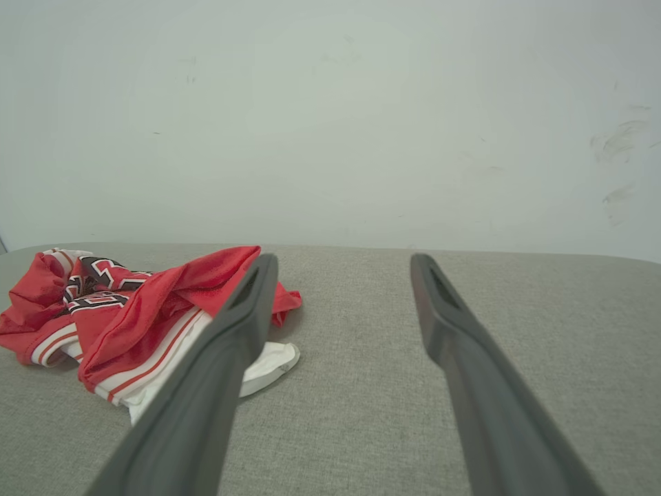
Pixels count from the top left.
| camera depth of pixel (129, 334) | 266 mm. |
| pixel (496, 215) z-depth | 612 mm. |
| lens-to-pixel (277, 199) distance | 691 mm. |
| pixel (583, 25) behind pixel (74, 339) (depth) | 183 mm. |
